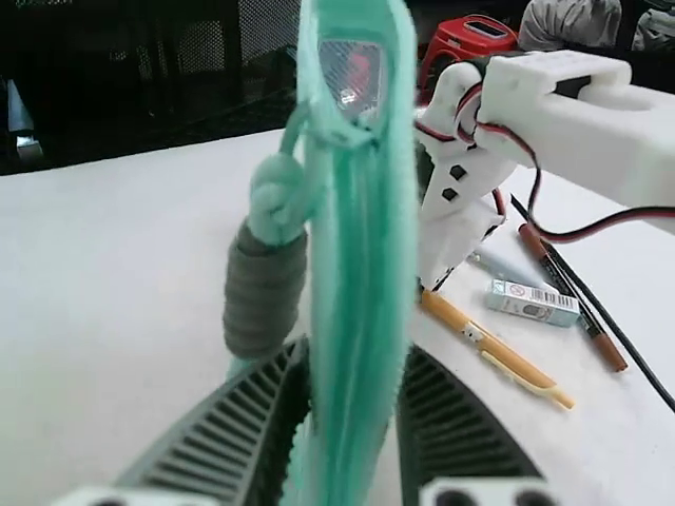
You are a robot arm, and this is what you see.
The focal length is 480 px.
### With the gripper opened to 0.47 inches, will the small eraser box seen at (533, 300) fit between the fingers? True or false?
False

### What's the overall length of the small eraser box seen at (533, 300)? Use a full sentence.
At its longest, the small eraser box seen at (533, 300) measures roughly 2.4 inches.

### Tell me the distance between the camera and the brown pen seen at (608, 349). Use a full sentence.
Seen from the camera, the brown pen seen at (608, 349) lies at a depth of 12.4 inches.

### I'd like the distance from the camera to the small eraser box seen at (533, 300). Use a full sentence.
The distance between the lens and the small eraser box seen at (533, 300) is 13.1 inches.

